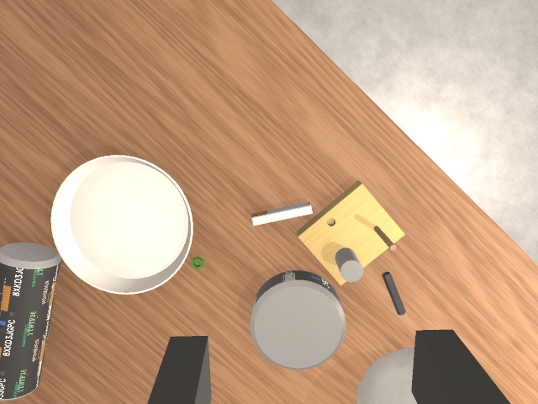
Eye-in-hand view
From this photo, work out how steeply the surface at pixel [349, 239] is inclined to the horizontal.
0°
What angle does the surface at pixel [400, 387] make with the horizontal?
89°
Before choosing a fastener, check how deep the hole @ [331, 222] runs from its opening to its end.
7 mm
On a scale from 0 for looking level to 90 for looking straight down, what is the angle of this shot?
80°
